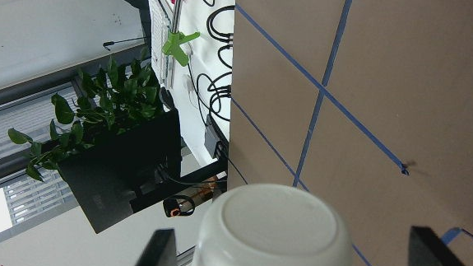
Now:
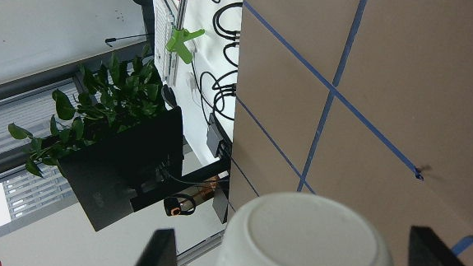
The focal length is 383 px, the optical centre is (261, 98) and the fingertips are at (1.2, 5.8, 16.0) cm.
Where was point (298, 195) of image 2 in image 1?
[271, 186]
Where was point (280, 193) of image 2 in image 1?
[254, 186]
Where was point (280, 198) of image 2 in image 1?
[254, 189]
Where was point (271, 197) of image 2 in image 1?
[246, 188]
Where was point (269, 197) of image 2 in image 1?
[244, 188]
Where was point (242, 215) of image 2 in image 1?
[217, 205]
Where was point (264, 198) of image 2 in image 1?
[238, 190]
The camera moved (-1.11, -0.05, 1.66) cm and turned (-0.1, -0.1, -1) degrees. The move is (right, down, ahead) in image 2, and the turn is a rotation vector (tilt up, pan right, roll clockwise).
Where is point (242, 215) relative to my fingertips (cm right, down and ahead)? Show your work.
Same point in image 1: (217, 205)
Lens distortion: small
With the camera's turn undone = (217, 205) rotated by (0.1, 0.1, 1) degrees = (216, 203)
Parallax in x = 216 - 242 = -26 px
Pixels from centre = 216 - 261 = -45 px
Depth = (focal length * move right - pixels from centre * move ahead) / parallax = (383 * (-1.11) - (-45) * 1.66) / (-26) = (-425.13 - (-74.7)) / (-26) = -350.43 / (-26) = 13.5 cm
Right of the camera = (x - centre x) * depth / focal length = (242 - 261) * 13.5 / 383 = -0.7 cm
Down from the camera = (y - centre y) * depth / focal length = (215 - 98) * 13.5 / 383 = 4.1 cm
From the fingertips = (right, down, depth) - fingertips = (-0.7, 4.1, 13.5) - (1.2, 5.8, 16.0) = (-1.9, -1.7, -2.5) cm
Would closing now pinch that exact spot? no
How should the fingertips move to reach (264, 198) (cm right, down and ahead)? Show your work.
Same point in image 1: (238, 190)
Lens distortion: small
With the camera's turn undone = (238, 190) rotated by (0.1, 0.1, 1) degrees = (237, 189)
Parallax in x = 237 - 264 = -27 px
Pixels from centre = 237 - 261 = -24 px
Depth = (focal length * move right - pixels from centre * move ahead) / parallax = (383 * (-1.11) - (-24) * 1.66) / (-27) = (-425.13 - (-39.84)) / (-27) = -385.29 / (-27) = 14.3 cm
Right of the camera = (x - centre x) * depth / focal length = (264 - 261) * 14.3 / 383 = 0.1 cm
Down from the camera = (y - centre y) * depth / focal length = (198 - 98) * 14.3 / 383 = 3.7 cm
From the fingertips = (right, down, depth) - fingertips = (0.1, 3.7, 14.3) - (1.2, 5.8, 16.0) = (-1.1, -2.1, -1.7) cm
Would closing now pinch that exact spot? no
